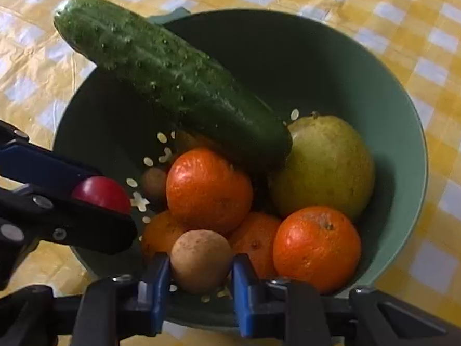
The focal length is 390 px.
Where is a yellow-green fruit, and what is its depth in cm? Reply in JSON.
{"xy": [330, 168], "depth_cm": 19.3}
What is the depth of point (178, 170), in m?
0.20
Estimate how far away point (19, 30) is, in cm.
40.4
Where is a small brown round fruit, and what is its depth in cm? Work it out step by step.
Pixel: (200, 255)
Endpoints: (192, 293), (207, 230)
Size in the image = √((207 − 192)² + (293 − 230)²) = 65 px
Physical size ≈ 2.4 cm
Depth = focal length × physical size / size in the image = 390 × 2.4 / 65 = 14.4 cm
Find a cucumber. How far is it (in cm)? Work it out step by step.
Pixel: (166, 69)
Endpoints: (158, 103), (197, 49)
Size in the image = √((197 − 158)² + (103 − 49)²) = 67 px
Physical size ≈ 3.5 cm
Depth = focal length × physical size / size in the image = 390 × 3.5 / 67 = 20.4 cm
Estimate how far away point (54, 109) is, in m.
0.33
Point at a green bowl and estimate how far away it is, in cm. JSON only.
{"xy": [292, 60], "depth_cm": 24.8}
